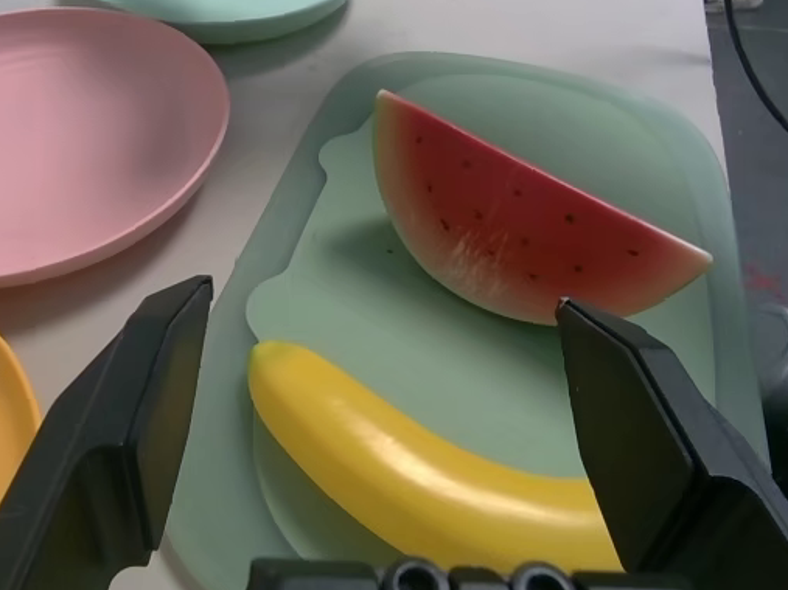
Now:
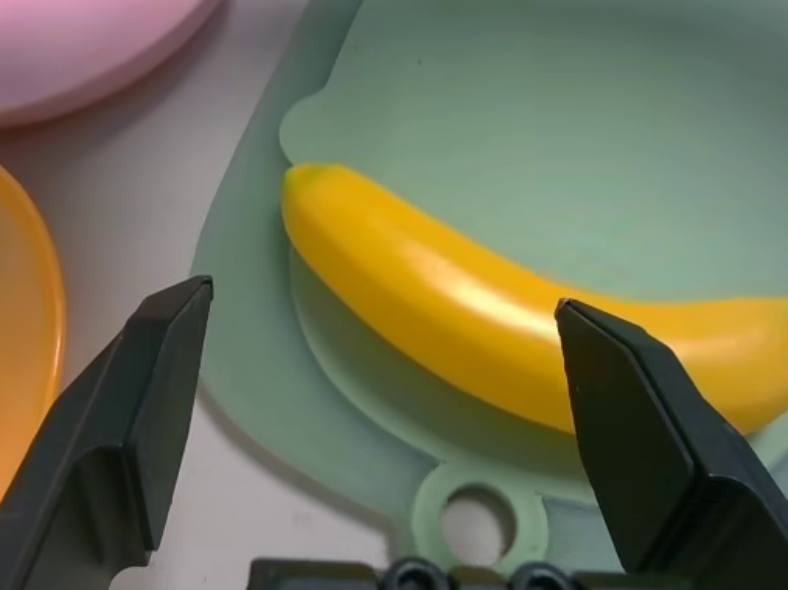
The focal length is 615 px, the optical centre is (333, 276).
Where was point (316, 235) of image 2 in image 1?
[282, 410]
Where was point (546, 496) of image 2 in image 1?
out of view
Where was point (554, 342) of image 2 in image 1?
[484, 513]
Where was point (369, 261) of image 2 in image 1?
[329, 437]
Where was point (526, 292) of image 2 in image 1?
[460, 469]
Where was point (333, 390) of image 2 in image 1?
[290, 552]
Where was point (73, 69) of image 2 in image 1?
[60, 239]
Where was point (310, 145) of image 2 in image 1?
[272, 320]
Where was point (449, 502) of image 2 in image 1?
out of view
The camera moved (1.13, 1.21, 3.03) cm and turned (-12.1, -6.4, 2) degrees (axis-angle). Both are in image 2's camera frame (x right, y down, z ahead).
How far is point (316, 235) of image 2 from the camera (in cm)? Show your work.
In image 1: (282, 410)
Lens distortion: small
Without the rotation = (282, 410) rotated by (12.1, 6.4, -2) degrees = (354, 278)
Shift in y = 278 − 235 = 43 px
Pixels from centre = 278 − 276 = 2 px
Depth = (focal length × move down − pixels from centre × move ahead) / shift = (615 × 1.21 − 2 × 3.03) / 43 = (744.15 − 6.06) / 43 = 738.09 / 43 = 17.2 cm
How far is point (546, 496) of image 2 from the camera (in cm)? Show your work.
In image 1: out of view, so can't triangulate
Depth ≈ 15.6 cm
